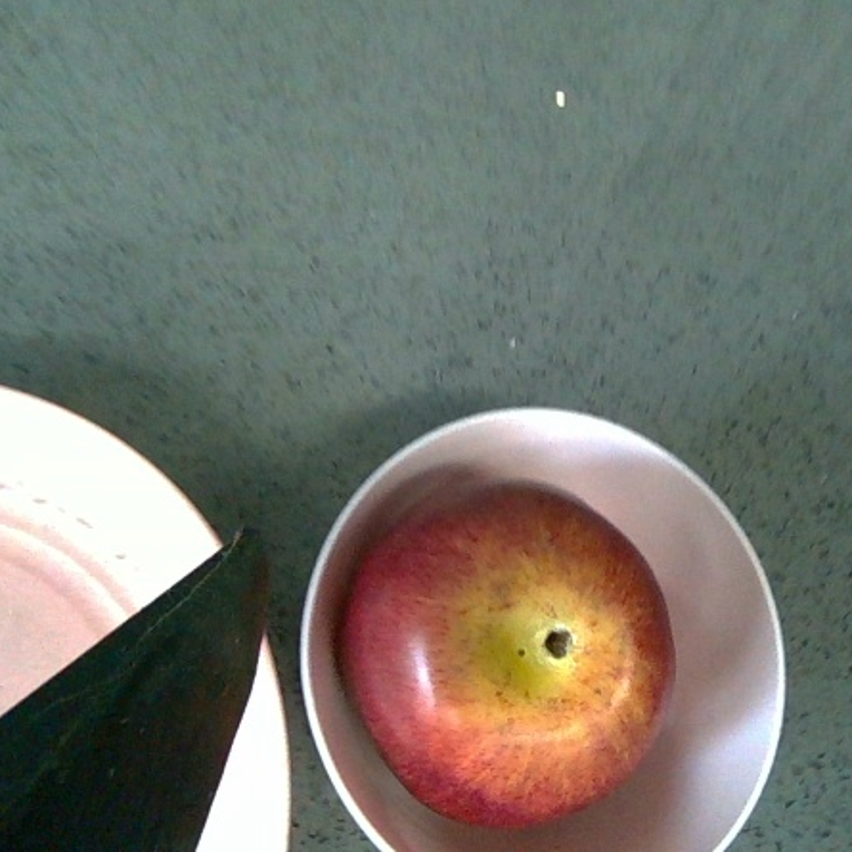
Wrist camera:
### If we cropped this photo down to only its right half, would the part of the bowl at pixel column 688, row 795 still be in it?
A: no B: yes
B

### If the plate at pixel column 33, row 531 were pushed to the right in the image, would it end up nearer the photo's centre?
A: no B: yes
B

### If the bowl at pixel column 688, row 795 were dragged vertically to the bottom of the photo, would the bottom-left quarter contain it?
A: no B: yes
A

